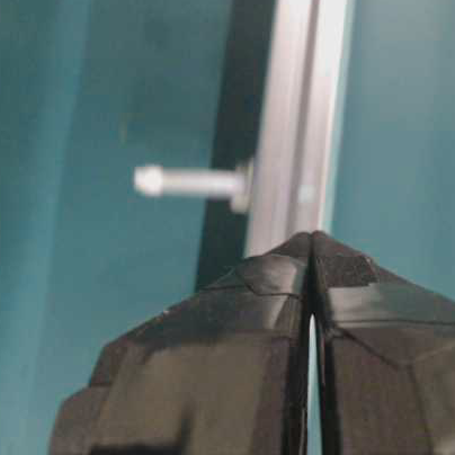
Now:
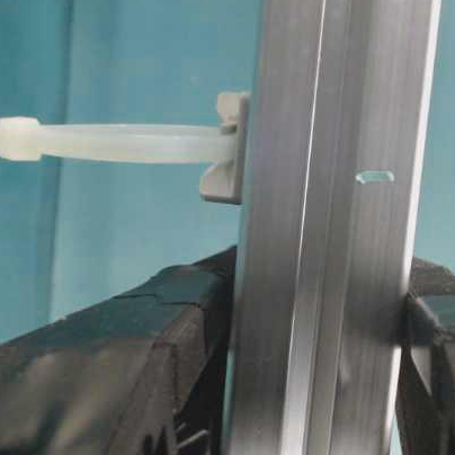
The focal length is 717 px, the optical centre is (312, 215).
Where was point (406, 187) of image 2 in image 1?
moved
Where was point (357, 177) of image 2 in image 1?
moved
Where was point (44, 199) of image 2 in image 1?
out of view
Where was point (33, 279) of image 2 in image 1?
out of view
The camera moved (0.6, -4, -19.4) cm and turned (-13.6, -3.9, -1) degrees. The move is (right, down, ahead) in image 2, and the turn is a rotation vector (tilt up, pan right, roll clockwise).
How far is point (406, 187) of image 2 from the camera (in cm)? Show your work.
In image 1: it moved, so can't triangulate
Depth by eye ≈ 11.6 cm
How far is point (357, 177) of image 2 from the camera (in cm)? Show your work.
In image 1: it moved, so can't triangulate
Depth by eye ≈ 11.5 cm
